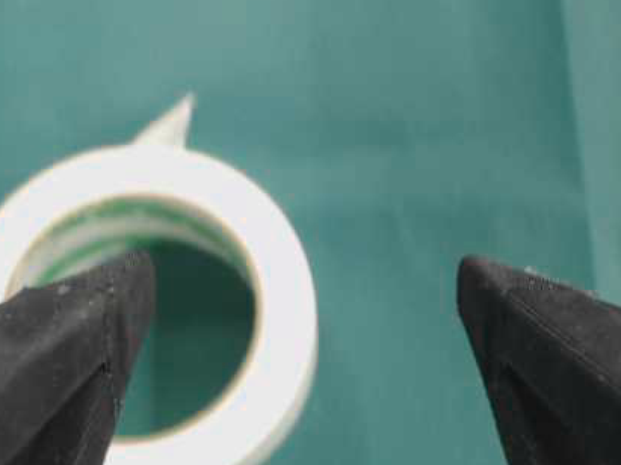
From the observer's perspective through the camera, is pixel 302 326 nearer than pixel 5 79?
Yes

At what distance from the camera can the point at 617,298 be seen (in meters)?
0.352

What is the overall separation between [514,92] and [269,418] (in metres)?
0.169

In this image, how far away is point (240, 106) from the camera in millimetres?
377

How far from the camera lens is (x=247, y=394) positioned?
0.292 meters

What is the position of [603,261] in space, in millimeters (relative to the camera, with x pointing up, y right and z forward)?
(-11, 108, 357)

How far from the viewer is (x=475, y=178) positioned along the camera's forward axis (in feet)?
1.204

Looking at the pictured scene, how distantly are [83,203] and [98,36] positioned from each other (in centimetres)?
10.9

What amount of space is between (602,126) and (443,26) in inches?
2.90

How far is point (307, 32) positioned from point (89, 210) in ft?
0.420

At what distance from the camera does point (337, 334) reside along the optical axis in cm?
34.7

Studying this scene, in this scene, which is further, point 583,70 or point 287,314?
point 583,70

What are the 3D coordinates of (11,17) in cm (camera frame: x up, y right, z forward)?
(8.9, -12.3, 39.2)

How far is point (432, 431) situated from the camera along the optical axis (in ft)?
1.102

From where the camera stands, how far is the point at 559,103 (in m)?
0.378

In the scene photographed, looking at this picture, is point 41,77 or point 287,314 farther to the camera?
point 41,77

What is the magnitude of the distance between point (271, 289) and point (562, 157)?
0.136m

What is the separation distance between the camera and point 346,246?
35.8cm

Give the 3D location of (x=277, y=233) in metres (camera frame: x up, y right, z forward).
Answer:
(0.000, -0.011, 0.307)

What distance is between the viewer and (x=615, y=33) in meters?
0.387

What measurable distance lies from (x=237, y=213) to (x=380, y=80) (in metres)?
0.103
